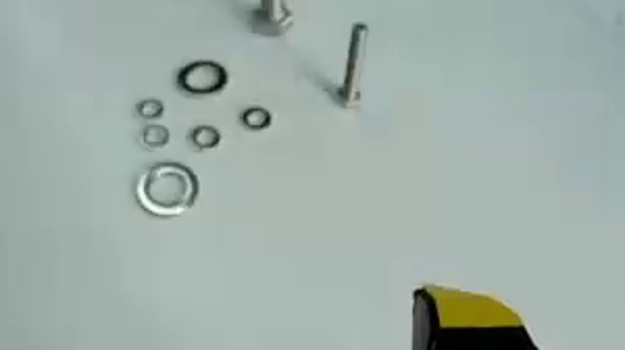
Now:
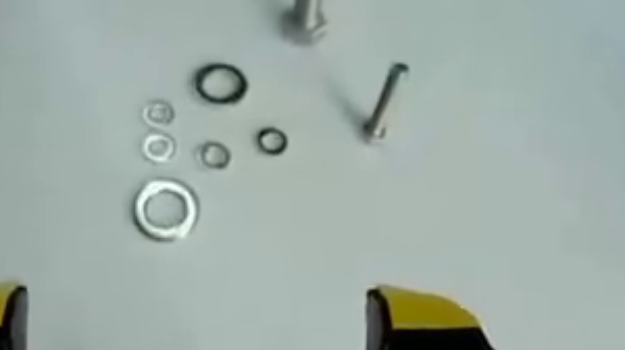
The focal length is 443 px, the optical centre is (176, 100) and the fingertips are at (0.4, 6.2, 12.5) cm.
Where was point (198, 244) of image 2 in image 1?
[200, 217]
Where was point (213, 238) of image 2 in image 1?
[213, 210]
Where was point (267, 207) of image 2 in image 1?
[260, 177]
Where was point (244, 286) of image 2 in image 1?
[248, 249]
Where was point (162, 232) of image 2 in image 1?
[165, 209]
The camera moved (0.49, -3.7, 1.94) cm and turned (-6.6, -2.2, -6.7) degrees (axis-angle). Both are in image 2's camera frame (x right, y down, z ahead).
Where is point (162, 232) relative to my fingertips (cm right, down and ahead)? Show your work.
In image 1: (165, 209)
Lens distortion: small
With the camera's turn undone = (165, 209) rotated by (6.6, 2.2, 6.7) degrees = (173, 155)
Shift in y = 155 - 232 = -77 px
Pixels from centre = 155 - 100 = 55 px
Depth = (focal length * move down - pixels from centre * move ahead) / shift = (443 * (-3.7) - 55 * 1.94) / (-77) = (-1639.1 - 106.7) / (-77) = -1745.8 / (-77) = 22.7 cm
Right of the camera ~ -0.8 cm
Down from the camera ~ 6.9 cm
Offset = (right, down, depth) - fingertips = (-0.8, 6.9, 22.7) - (0.4, 6.2, 12.5) = (-1.2, 0.7, 10.2) cm
Between the fingers? no
